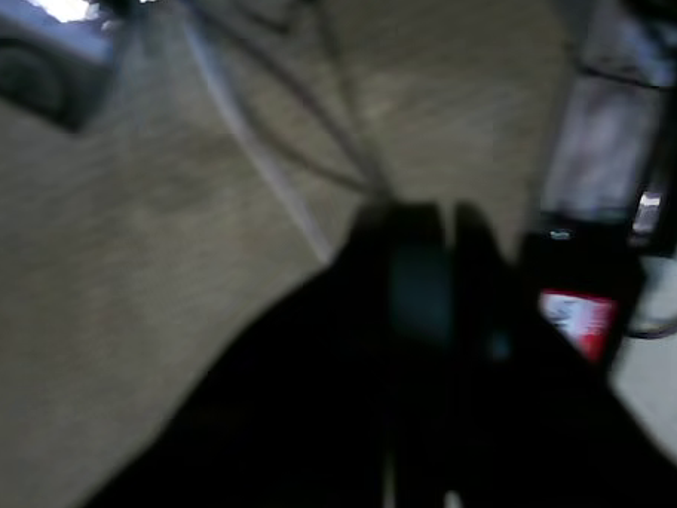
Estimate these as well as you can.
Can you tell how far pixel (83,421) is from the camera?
833 mm

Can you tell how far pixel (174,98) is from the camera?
640 mm

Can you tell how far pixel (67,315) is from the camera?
762 mm

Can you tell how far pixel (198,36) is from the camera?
612 mm

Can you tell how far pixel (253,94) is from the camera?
631 mm

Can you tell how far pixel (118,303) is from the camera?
750 mm

